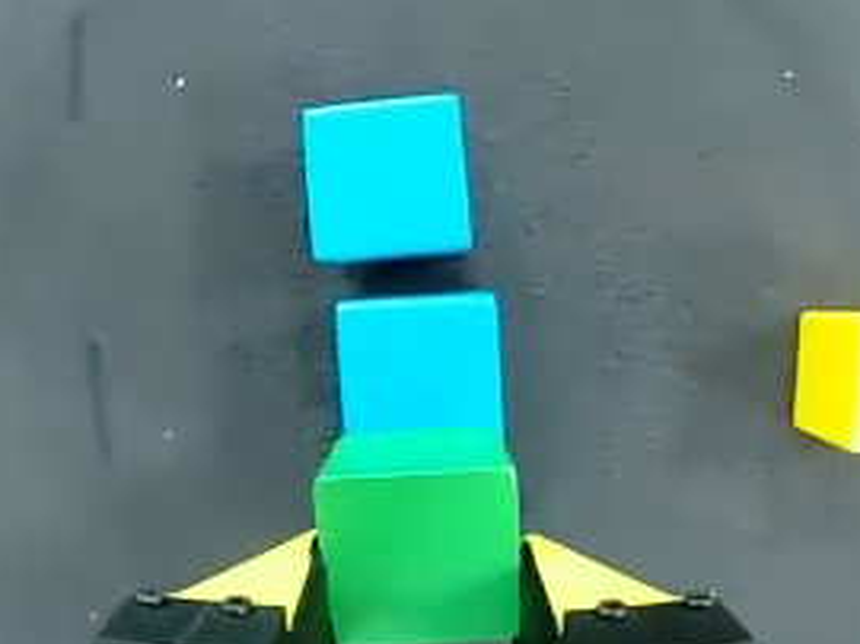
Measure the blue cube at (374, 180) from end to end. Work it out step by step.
Actual size ≈ 3.0 cm
Edges: (308, 187), (466, 172)
Apparent size = √((466 - 308)² + (187 - 172)²) = 159 px
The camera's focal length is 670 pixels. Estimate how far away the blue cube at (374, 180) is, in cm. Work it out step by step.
Distance from the camera = focal length × actual size / apparent size = 670 × 3.0 / 159 = 12.6 cm
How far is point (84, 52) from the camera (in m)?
0.158
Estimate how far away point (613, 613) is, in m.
0.078
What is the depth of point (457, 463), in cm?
10.4
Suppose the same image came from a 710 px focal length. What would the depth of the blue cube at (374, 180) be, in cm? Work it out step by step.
Distance from the camera = focal length × actual size / apparent size = 710 × 3.0 / 159 = 13.4 cm
